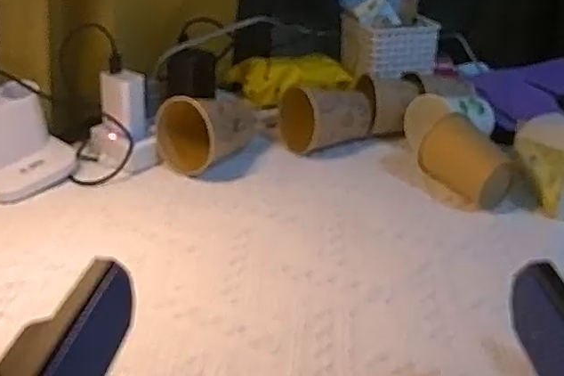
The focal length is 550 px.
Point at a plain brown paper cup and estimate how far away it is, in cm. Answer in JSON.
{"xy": [389, 94], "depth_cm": 59.1}
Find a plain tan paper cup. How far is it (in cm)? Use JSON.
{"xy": [200, 134], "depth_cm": 52.3}
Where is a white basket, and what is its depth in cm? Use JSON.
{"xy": [368, 49], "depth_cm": 63.7}
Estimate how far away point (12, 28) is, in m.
0.452
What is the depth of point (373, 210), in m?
0.476
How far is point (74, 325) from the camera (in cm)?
8.8
